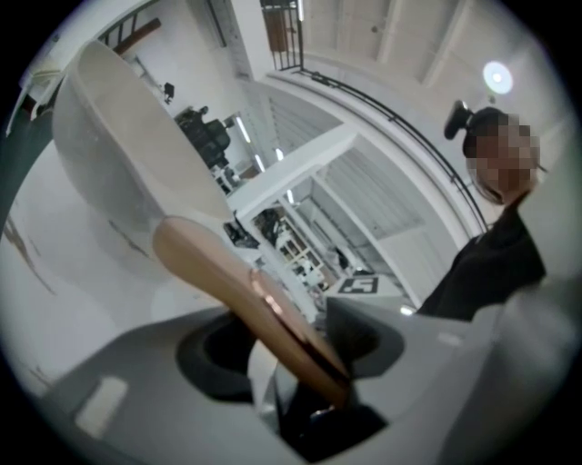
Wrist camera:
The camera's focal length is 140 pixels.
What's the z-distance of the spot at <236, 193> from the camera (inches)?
I'd estimate 48.4 in.
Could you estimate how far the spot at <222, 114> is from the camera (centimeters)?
Looks like 290.8 cm.
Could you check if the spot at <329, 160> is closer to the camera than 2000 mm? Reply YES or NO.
YES
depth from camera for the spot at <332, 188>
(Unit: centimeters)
The spot at <332, 188> sits about 316.9 cm away.
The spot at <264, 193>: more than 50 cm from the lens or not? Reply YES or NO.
YES
